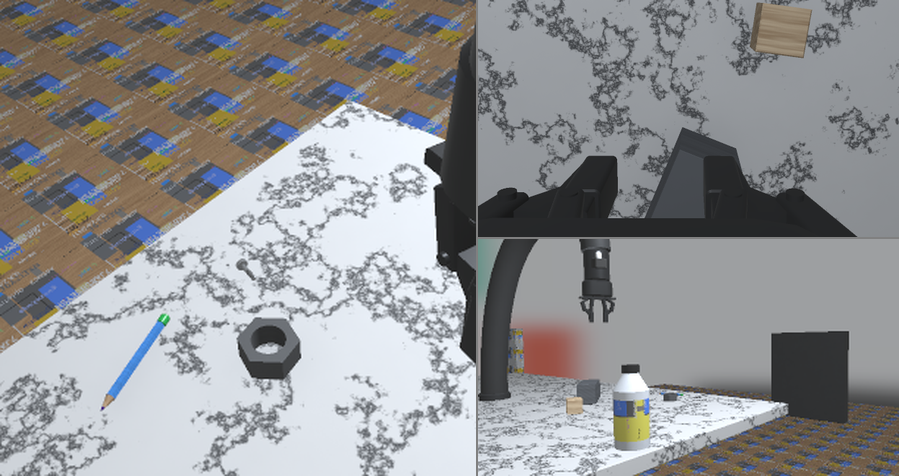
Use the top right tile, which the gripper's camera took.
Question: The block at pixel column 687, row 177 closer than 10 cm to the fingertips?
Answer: No.

